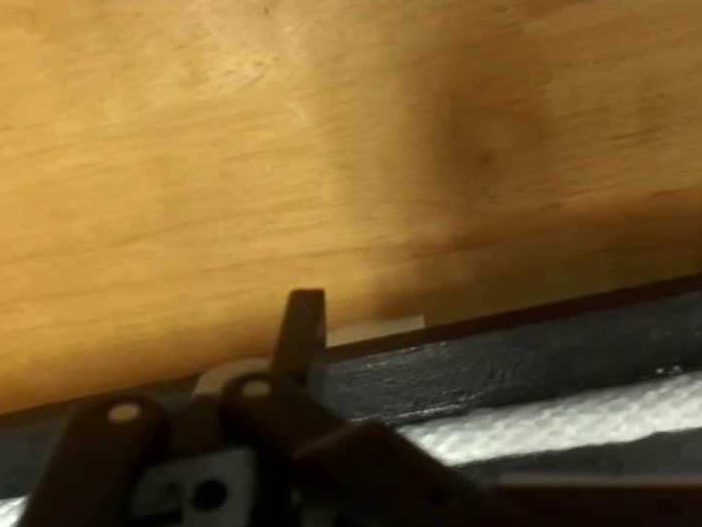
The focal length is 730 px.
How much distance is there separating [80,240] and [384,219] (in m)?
0.121

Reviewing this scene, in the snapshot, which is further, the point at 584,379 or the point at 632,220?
the point at 632,220

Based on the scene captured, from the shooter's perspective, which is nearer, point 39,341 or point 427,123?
point 427,123

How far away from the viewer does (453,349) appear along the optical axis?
232 mm

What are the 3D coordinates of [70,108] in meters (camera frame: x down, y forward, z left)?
(-0.058, 0.276, 0.104)

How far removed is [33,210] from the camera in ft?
0.958

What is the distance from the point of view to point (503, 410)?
0.787 feet

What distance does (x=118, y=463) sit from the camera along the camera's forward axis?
0.099m

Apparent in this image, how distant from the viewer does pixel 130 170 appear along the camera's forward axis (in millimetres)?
282

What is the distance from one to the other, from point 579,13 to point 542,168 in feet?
0.180

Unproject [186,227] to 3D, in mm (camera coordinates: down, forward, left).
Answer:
(-14, 287, 63)

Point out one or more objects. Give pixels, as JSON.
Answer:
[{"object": "rope", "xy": [585, 421]}]

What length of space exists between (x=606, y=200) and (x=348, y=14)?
0.377 feet

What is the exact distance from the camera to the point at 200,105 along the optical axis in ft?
0.885

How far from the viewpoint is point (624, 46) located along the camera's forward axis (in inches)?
9.66

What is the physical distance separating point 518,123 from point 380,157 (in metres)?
0.051

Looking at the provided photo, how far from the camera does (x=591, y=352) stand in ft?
0.748

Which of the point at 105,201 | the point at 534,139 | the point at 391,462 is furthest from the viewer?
the point at 105,201
